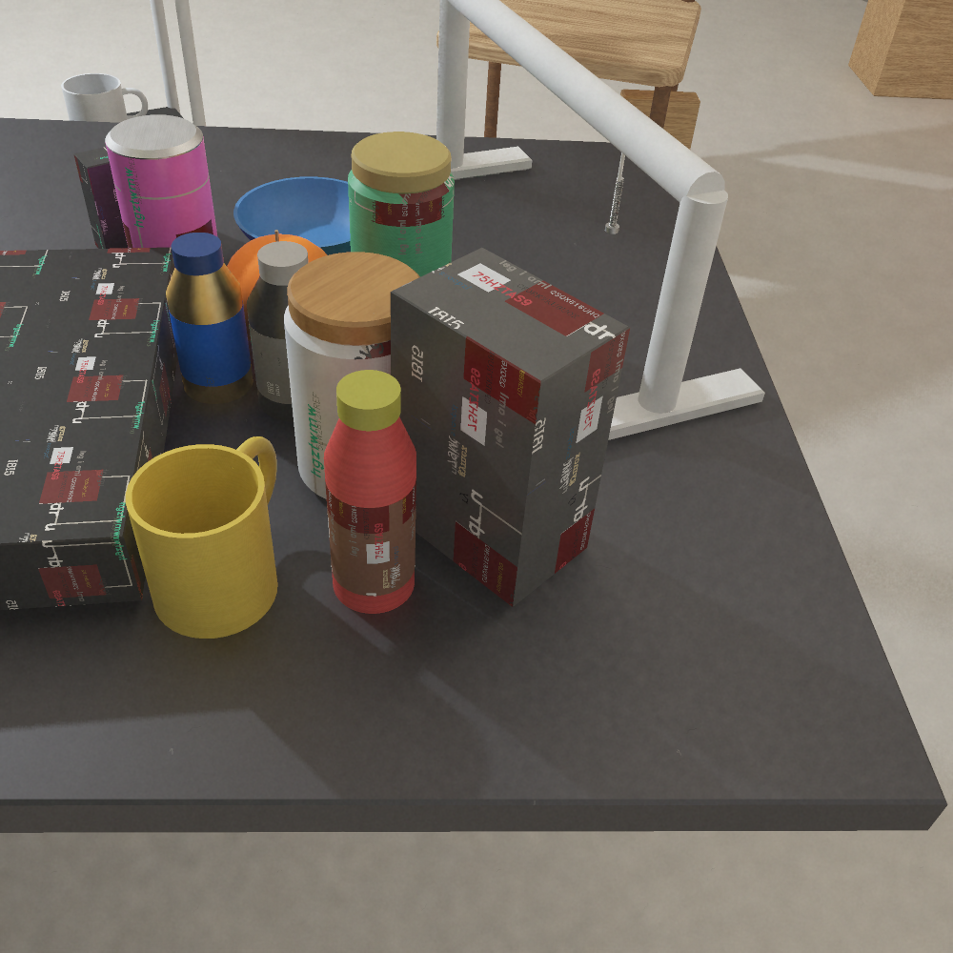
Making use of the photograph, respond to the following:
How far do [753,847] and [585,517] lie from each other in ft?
2.422

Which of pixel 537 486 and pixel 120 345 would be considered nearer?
pixel 537 486

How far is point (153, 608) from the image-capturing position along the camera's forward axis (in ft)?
1.717

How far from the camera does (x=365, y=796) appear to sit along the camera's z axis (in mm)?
450

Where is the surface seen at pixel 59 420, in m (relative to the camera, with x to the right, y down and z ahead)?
(-0.239, -0.032, 0.554)

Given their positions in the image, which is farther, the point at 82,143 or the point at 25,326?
the point at 82,143

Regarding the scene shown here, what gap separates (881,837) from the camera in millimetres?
1128

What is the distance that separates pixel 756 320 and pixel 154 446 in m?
1.554

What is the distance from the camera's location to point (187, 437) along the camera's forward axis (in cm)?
62.5

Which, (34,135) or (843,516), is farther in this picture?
(843,516)

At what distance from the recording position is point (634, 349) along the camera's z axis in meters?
0.725

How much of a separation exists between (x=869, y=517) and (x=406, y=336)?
1.232m

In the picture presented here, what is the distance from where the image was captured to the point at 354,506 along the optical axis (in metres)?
0.473

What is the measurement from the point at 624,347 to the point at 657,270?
0.365 m

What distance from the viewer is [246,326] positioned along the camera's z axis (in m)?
0.663

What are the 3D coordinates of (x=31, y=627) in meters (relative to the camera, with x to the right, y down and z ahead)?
(-0.235, 0.080, 0.510)

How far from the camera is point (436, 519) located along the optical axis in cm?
55.0
